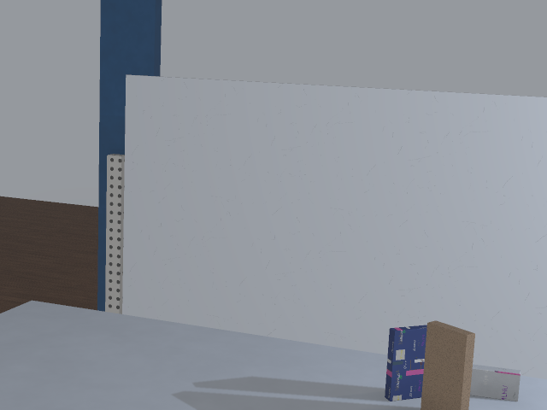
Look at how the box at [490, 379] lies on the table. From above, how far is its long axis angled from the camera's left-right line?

~14°.

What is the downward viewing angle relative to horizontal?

~10°.

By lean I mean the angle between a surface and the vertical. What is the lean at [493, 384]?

~0°.

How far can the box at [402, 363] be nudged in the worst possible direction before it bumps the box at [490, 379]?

~4 cm.

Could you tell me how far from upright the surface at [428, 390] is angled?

~0°.

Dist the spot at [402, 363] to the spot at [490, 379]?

~13 cm.

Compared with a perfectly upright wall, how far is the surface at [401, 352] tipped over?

~0°.

